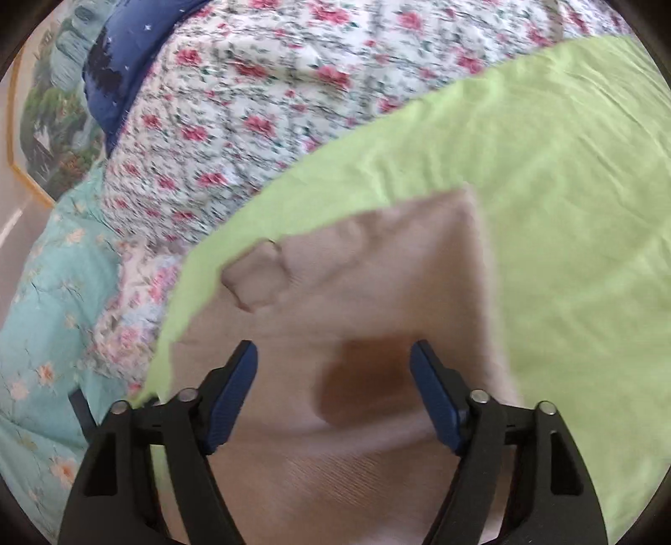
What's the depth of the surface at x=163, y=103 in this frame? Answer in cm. approx. 29.4 cm
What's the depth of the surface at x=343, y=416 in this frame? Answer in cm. approx. 16.3 cm
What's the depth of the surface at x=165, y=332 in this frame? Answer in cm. approx. 51.1 cm
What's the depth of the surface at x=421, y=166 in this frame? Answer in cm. approx. 23.3 cm
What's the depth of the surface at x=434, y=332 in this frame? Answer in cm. approx. 14.9 cm
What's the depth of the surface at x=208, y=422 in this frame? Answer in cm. approx. 6.4 cm
